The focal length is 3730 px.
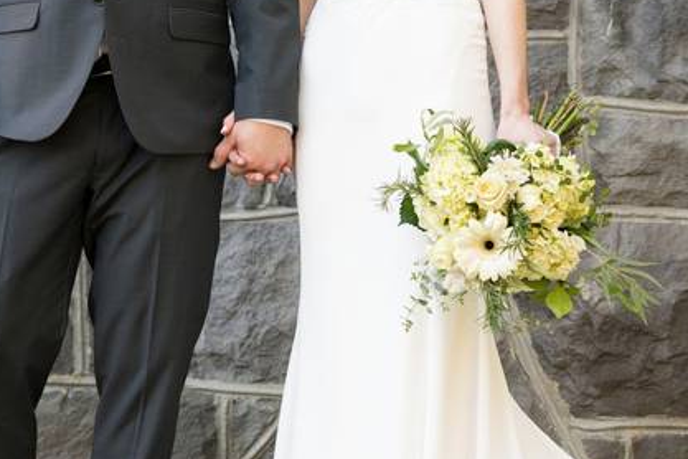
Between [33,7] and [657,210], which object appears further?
[657,210]

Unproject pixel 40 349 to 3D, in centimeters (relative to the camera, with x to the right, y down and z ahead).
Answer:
(-59, 23, 733)

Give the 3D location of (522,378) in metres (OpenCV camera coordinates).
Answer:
(0.43, 0.36, 9.03)

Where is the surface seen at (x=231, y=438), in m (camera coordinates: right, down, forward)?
(-0.28, 0.52, 9.32)

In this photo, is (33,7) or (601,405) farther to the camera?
(601,405)

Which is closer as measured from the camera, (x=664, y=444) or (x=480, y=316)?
(x=480, y=316)

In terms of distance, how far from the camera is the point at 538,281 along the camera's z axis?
6.98m

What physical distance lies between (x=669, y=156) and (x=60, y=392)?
5.48 feet

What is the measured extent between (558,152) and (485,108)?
0.21 m

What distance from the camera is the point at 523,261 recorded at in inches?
269

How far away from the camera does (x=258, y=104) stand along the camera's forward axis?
7325 mm

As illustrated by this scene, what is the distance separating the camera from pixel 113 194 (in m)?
7.31

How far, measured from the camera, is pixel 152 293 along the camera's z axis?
729cm

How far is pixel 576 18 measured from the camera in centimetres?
902

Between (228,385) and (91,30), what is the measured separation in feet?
7.61

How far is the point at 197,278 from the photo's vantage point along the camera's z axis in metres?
7.41

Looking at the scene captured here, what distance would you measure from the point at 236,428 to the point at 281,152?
205 cm

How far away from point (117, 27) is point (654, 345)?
7.58 feet

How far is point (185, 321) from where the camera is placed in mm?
7382

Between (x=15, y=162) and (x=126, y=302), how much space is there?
1.21 feet

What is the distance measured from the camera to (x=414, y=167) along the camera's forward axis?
716 cm
